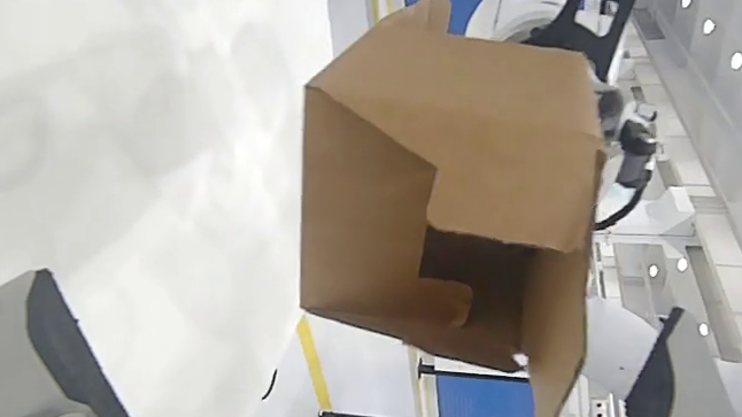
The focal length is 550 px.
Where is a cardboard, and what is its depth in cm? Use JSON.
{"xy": [449, 157], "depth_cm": 14.4}
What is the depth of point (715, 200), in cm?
562.1
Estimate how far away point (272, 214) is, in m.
0.532
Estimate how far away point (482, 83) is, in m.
0.161
